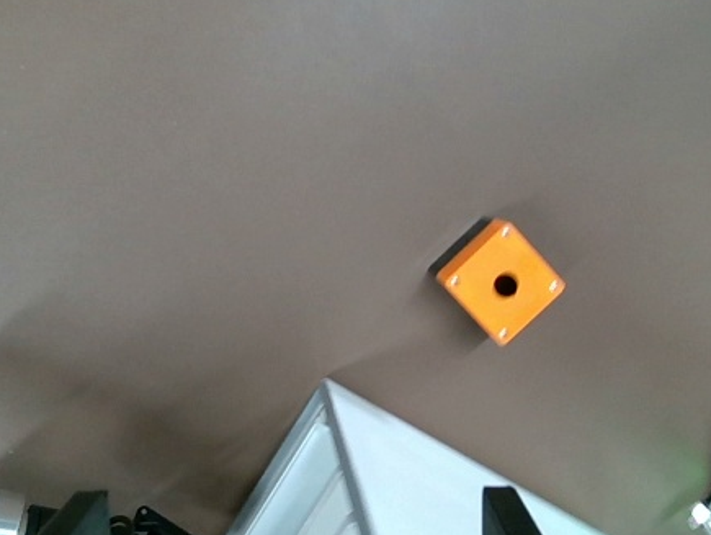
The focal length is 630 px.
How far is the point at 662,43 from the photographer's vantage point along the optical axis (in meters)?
0.57

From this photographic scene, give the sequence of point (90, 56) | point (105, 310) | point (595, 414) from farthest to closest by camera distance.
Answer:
point (595, 414) > point (105, 310) > point (90, 56)

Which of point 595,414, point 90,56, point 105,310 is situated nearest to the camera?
point 90,56

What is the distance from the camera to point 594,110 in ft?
1.88

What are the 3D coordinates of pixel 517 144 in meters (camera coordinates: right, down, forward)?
(0.144, -0.110, 0.569)

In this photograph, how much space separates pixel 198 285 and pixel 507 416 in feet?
1.05

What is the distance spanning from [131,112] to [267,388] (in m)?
0.27

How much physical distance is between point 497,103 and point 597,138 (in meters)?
0.10

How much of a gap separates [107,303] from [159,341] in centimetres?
5.6

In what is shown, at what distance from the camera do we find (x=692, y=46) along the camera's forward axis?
1.877 ft

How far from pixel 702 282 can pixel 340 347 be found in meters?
0.35

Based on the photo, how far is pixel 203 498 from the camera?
1.948 ft

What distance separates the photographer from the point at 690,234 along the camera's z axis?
0.61 m

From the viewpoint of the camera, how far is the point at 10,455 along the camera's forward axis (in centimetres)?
56.4

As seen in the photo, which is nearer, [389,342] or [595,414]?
[389,342]

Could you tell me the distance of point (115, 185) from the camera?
53.3 cm

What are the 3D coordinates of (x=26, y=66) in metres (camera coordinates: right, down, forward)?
(-0.269, -0.165, 0.507)

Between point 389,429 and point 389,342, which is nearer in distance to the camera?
point 389,429

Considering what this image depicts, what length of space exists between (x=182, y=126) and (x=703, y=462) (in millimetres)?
611

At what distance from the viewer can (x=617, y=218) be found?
23.39 inches

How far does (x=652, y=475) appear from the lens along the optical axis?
2.138 feet

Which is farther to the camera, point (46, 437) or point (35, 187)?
point (46, 437)

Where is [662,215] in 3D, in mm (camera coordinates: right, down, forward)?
(288, -49, 599)
